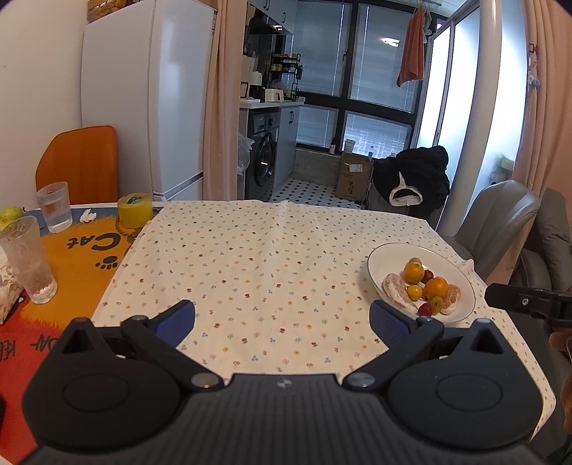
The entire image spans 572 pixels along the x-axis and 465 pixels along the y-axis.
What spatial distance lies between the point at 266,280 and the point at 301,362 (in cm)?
15.1

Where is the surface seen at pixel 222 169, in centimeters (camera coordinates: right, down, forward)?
(-31.5, -36.2, 131.6)

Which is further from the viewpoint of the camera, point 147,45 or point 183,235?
point 147,45

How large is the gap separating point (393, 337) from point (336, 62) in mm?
3035

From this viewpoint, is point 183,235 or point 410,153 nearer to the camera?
point 183,235

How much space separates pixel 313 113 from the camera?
8.925ft

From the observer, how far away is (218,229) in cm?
52.8

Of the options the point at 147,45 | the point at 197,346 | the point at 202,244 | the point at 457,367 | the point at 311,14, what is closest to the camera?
the point at 457,367

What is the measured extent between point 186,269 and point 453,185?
143.0 cm

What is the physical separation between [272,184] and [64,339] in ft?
7.642

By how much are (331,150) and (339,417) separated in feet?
9.726

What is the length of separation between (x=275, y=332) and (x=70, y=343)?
286mm

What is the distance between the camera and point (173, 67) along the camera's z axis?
0.810 metres

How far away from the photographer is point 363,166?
2.488 meters

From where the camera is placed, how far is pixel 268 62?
2.415 meters

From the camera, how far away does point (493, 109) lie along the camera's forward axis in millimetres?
905

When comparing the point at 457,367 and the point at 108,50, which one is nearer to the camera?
the point at 457,367

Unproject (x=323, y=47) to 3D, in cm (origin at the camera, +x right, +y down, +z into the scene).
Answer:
(43.4, -210.4, 234.0)

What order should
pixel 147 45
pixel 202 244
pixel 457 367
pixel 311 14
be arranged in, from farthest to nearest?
pixel 311 14
pixel 147 45
pixel 202 244
pixel 457 367

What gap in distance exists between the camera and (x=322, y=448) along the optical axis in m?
0.039

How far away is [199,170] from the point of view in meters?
1.250

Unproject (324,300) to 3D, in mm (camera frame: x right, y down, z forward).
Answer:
(61, 91, 388)

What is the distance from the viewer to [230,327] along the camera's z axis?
0.324 metres
